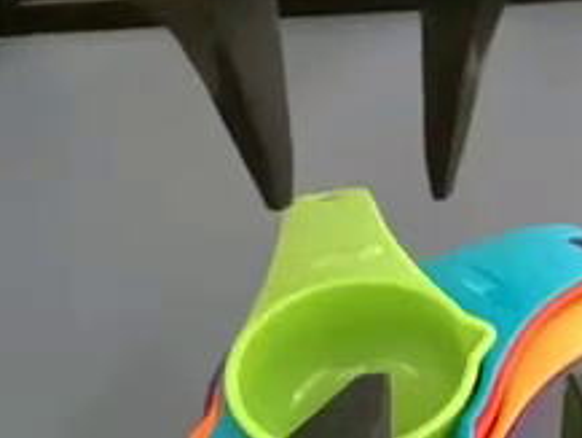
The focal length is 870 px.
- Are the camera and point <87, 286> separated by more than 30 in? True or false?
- False.
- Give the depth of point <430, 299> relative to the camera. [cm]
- 23.0 cm.
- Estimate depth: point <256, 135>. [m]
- 0.251 m.
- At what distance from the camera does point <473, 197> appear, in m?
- 0.372 m.
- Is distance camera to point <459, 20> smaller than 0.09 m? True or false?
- False.
